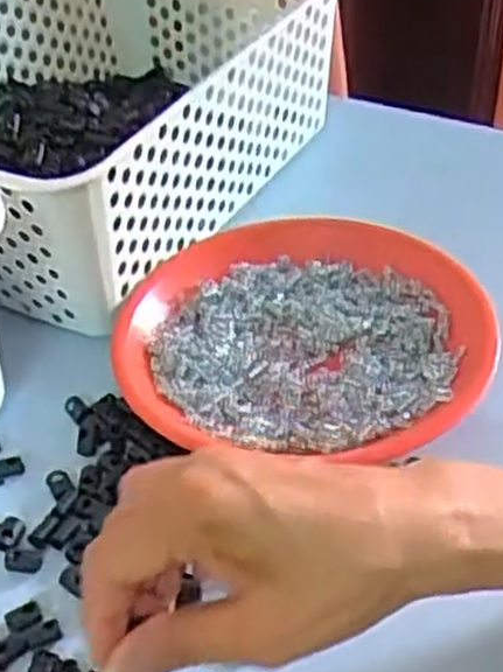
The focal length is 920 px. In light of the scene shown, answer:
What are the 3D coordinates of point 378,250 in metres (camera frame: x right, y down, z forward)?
(0.072, -0.048, 0.531)

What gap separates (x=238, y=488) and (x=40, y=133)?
1.063 feet

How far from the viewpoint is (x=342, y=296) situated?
1.707 feet

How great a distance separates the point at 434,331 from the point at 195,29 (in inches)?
13.23

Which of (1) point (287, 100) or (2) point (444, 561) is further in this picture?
(1) point (287, 100)

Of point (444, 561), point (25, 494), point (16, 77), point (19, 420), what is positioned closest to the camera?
point (444, 561)

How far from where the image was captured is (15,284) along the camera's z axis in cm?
51.4

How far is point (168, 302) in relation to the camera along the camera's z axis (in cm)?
51.9

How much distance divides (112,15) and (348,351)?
36.4 cm

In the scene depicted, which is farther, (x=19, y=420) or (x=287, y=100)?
(x=287, y=100)

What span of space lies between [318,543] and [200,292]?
0.817ft

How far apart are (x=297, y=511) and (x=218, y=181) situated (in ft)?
0.994

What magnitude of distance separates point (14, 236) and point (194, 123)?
0.116 metres

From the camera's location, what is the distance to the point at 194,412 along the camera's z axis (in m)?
0.459

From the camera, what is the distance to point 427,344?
1.595ft

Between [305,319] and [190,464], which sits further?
[305,319]

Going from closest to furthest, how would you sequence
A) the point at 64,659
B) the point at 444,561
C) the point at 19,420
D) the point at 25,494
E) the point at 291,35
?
the point at 444,561, the point at 64,659, the point at 25,494, the point at 19,420, the point at 291,35

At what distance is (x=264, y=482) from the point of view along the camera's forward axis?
31.1 centimetres

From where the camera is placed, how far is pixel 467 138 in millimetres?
680

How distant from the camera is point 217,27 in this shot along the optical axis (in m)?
0.692

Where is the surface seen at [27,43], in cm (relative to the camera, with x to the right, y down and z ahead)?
(-15.2, -19.8, 64.3)

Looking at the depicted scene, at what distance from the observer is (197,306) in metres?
0.519

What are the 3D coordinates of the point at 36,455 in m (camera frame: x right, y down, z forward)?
(-0.107, 0.060, 0.458)
